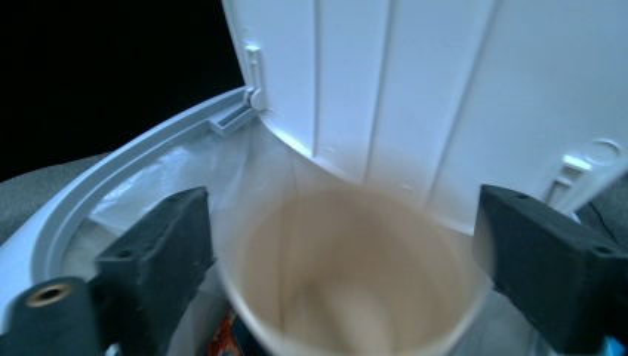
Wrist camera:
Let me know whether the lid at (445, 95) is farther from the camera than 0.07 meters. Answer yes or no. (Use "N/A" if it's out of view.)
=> Yes.
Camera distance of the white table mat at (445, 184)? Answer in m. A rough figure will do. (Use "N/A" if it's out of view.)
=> N/A
